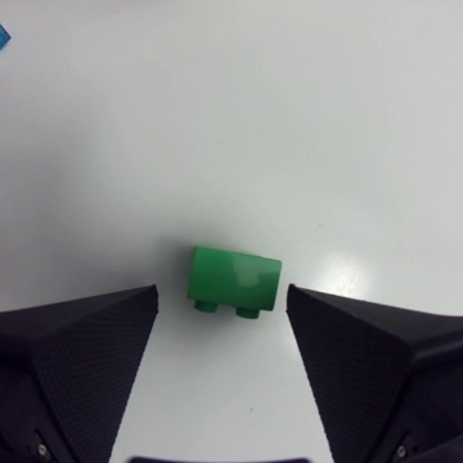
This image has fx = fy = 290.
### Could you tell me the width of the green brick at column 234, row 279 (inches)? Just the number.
0.8

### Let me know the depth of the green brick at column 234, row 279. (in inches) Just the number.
4.0

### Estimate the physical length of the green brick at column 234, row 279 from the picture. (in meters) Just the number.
0.032

